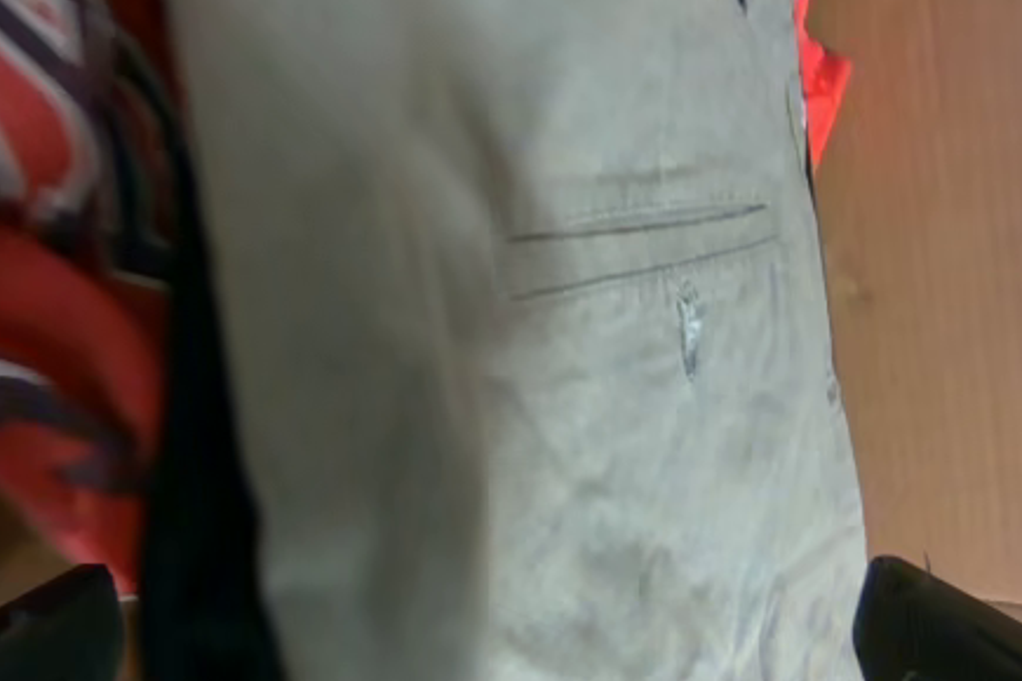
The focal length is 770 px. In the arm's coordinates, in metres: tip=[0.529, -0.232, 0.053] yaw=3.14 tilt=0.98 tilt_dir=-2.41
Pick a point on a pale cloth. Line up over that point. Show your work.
Pale cloth: pixel (506, 203)
Where the gripper would land: (422, 612)
Gap right in the picture ~ 0.024 m
Gap up in the picture ~ 0.065 m
Picture right, in the arm's axes = (cos(yaw), sin(yaw)) = (cos(3.14), sin(3.14)) = (-1.000, 0.002)
Picture up, in the arm's axes = (-sin(yaw), cos(yaw)) = (-0.002, -1.000)
Move = gap right * picture right + gap up * picture up = 0.024 * (-1.000, 0.002) + 0.065 * (-0.002, -1.000) = (-0.024, -0.065) m
Goal = tip + move = (0.529, -0.232) + (-0.024, -0.065) = (0.505, -0.297) m
Distance to move = sqrt((-0.024)**2 + (-0.065)**2) = 0.069 m
Lined up already (within 0.02 m)? 0.069 >= 0.02, so no
